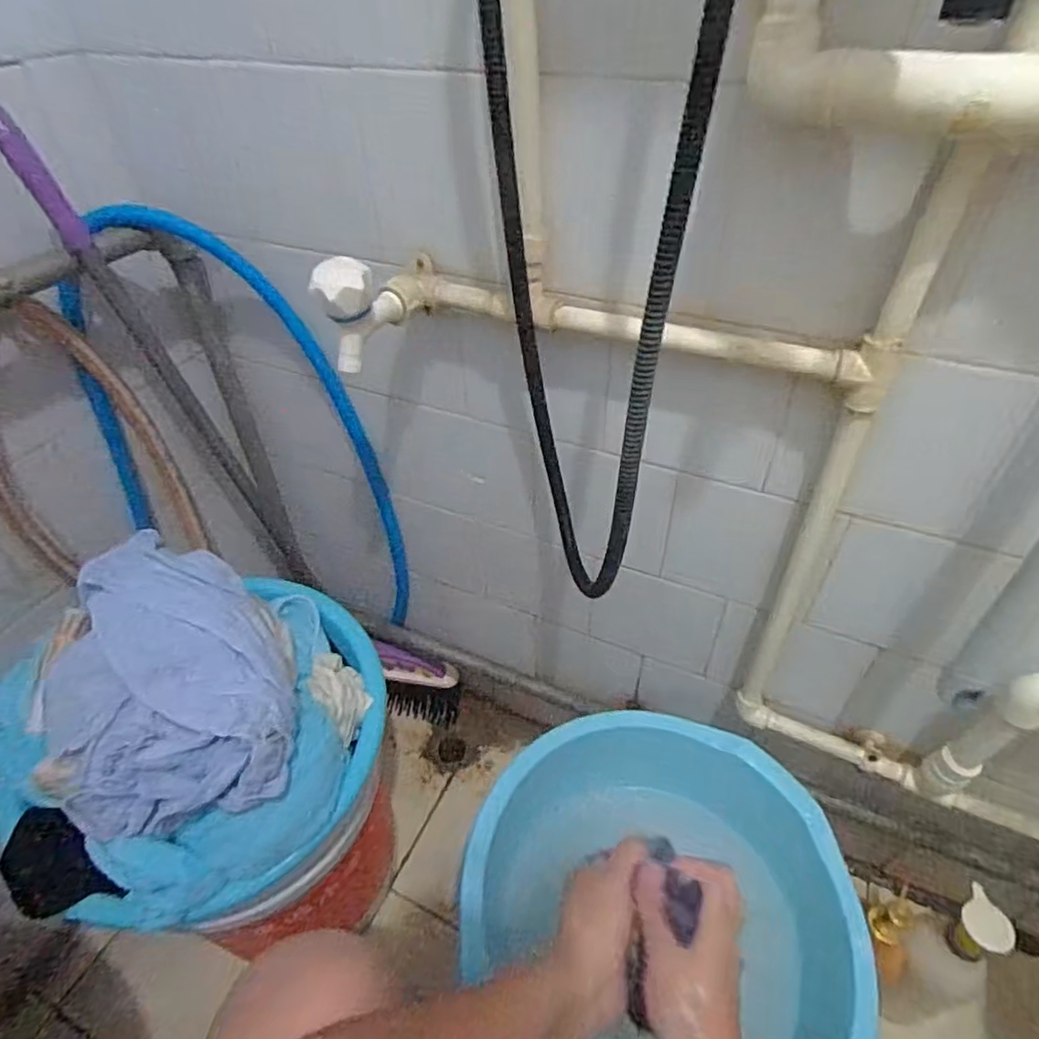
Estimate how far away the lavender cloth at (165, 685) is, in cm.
51.5
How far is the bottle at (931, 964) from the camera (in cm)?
65.3
